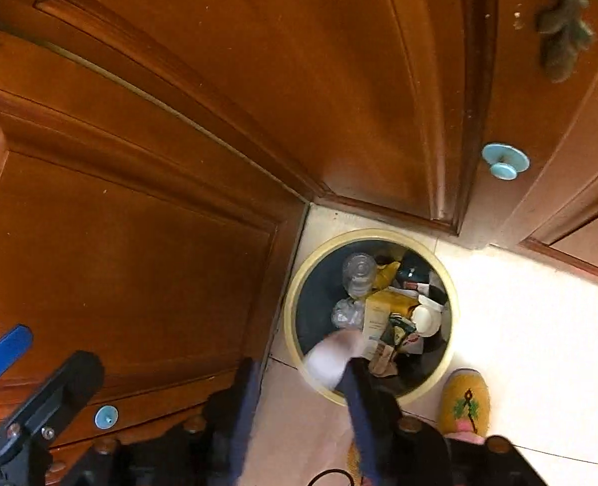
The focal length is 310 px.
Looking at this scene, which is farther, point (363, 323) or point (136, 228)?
point (363, 323)

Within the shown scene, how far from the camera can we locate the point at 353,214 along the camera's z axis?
61.7cm

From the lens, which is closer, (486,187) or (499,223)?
(486,187)

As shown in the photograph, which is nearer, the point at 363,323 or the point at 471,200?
the point at 471,200

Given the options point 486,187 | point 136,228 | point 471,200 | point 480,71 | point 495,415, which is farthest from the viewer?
point 495,415

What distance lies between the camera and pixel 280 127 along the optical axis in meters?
0.30

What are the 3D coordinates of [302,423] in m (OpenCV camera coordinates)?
(0.008, 0.395, 0.592)

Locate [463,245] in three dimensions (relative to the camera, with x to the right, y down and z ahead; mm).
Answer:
(293, -4, 491)

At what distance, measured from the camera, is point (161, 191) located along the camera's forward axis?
33.0cm

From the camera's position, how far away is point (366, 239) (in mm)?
403

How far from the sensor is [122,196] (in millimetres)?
284

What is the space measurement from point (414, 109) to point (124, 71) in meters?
0.25

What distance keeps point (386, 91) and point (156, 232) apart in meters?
0.29

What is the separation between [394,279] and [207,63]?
440mm

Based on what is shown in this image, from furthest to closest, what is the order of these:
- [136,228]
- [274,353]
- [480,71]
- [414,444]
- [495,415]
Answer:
1. [274,353]
2. [495,415]
3. [136,228]
4. [480,71]
5. [414,444]

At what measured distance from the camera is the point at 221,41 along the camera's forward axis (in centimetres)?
17.0

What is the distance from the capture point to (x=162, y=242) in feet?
1.14

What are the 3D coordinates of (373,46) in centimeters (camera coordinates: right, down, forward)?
(4.0, -11.0, 14.0)

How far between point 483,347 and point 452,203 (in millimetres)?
316

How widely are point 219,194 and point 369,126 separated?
24.8 centimetres

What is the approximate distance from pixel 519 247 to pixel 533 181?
282 millimetres

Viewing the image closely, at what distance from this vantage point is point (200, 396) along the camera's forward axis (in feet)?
1.49

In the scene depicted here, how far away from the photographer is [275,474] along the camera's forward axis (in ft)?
1.94
